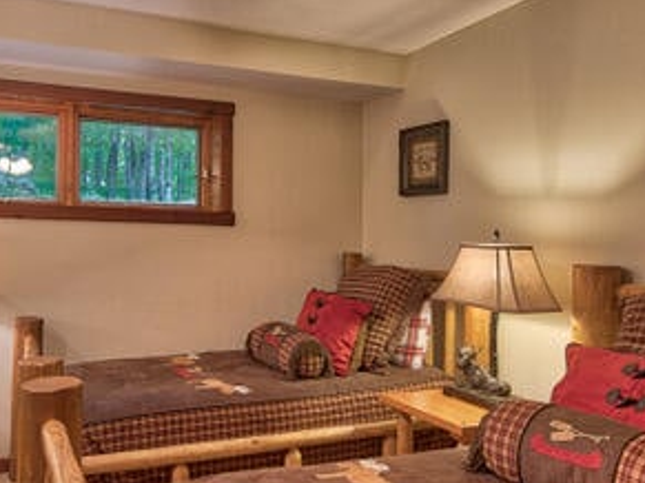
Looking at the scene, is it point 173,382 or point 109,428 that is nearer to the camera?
point 109,428

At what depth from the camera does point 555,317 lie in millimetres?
2759

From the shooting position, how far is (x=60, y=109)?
339 cm

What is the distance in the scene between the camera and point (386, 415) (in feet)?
8.78

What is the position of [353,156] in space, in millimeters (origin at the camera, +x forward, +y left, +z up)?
(4206, -191, 577)

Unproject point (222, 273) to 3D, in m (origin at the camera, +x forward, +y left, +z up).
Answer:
(3.81, 0.64, -0.20)

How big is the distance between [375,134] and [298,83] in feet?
2.28

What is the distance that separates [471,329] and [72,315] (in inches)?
85.6

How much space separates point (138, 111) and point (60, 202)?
708 millimetres

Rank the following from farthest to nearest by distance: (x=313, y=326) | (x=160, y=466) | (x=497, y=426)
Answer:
1. (x=313, y=326)
2. (x=160, y=466)
3. (x=497, y=426)

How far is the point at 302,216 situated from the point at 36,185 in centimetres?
165

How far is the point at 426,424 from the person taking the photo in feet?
8.41

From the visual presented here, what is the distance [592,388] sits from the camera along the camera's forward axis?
1.76 metres

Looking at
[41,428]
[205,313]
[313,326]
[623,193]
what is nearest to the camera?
[41,428]

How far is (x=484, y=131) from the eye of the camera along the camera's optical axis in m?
3.20

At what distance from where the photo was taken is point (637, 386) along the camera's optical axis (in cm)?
168

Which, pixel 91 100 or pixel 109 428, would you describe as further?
pixel 91 100

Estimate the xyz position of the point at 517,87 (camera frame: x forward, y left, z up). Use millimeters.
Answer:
(2998, -899, 723)

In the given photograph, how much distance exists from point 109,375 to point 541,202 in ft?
6.88

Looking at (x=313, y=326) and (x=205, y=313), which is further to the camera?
(x=205, y=313)

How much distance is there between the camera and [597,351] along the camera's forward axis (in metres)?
1.87

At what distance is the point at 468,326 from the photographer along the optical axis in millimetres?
3146

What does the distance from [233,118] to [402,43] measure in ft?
3.60
